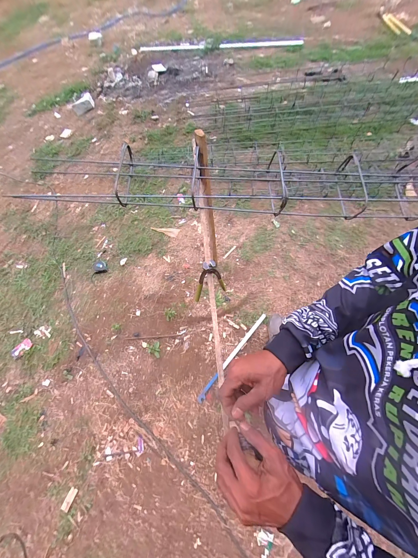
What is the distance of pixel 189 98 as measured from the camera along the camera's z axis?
7.531 ft

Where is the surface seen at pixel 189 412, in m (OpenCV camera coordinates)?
(-0.100, 0.703, 1.187)

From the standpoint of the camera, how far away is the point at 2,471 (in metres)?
1.125

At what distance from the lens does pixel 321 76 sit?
206.1 centimetres

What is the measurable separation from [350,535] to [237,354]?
1.042 m

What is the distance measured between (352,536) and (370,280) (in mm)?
323

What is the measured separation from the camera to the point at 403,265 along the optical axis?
323mm

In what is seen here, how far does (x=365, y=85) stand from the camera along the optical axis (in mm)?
2015

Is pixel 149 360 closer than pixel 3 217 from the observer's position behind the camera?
Yes

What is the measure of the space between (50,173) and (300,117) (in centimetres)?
230.8

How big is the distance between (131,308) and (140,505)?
956 millimetres

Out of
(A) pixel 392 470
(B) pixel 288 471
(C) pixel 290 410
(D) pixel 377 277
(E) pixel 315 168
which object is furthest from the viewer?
(E) pixel 315 168

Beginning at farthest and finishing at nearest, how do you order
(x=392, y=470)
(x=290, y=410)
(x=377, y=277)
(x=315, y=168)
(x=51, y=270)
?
1. (x=315, y=168)
2. (x=51, y=270)
3. (x=290, y=410)
4. (x=377, y=277)
5. (x=392, y=470)

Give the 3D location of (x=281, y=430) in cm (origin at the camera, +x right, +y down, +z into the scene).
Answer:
(13.6, 28.4, 42.4)

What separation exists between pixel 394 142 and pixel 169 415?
8.691 feet

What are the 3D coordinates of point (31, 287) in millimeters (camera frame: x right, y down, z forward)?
(-1247, 60, 1588)

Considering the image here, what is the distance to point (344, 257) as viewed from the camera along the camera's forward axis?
1.578 meters

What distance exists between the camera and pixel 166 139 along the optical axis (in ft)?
6.974

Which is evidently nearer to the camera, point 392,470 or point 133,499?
point 392,470

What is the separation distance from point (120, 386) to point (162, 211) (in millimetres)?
1297

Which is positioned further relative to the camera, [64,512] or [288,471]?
[64,512]

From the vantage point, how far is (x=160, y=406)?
1.214 m

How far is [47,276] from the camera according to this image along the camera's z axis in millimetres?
1612
